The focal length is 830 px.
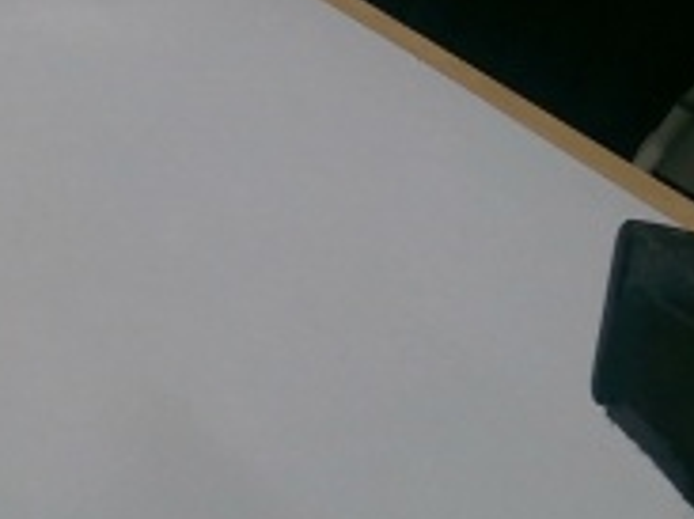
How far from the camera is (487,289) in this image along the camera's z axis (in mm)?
333

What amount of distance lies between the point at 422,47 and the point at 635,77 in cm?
127.7

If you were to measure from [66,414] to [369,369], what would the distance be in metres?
0.10

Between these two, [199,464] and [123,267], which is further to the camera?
[123,267]

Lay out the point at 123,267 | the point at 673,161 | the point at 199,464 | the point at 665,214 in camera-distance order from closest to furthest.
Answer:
the point at 199,464
the point at 123,267
the point at 665,214
the point at 673,161

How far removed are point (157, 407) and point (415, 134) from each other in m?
0.24

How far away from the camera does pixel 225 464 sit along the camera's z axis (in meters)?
0.21

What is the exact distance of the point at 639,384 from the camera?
9.6cm

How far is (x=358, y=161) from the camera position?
1.224ft

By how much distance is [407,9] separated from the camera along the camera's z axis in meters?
1.66

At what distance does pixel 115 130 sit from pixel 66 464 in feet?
0.51

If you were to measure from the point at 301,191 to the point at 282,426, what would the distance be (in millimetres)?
123

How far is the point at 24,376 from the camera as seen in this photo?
0.21 meters

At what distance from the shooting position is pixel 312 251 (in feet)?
1.00

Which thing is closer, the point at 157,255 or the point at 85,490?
the point at 85,490

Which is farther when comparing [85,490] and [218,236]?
[218,236]

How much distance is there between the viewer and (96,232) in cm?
26.1

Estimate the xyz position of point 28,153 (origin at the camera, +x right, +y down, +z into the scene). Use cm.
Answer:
(-11.2, -3.7, 27.6)

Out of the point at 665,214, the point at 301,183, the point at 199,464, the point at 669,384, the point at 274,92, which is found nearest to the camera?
the point at 669,384

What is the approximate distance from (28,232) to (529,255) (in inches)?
8.33

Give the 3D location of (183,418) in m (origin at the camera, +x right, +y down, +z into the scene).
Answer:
(-0.044, 0.043, 0.219)

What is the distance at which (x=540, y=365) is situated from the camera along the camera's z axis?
30.8 cm

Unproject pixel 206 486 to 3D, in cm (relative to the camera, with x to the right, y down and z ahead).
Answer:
(-3.5, 5.7, 20.7)
